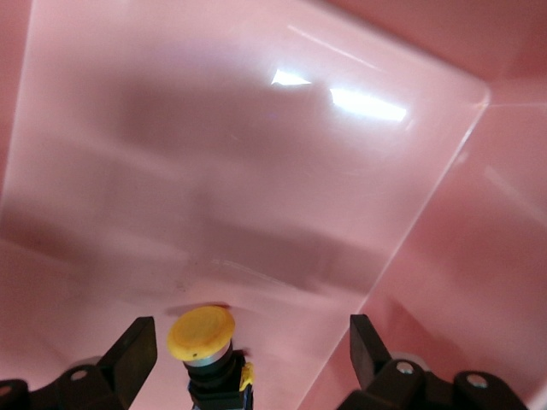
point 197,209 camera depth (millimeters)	183
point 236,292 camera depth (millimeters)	198
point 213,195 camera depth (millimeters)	180
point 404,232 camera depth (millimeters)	182
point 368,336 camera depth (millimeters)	131
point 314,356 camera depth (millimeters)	211
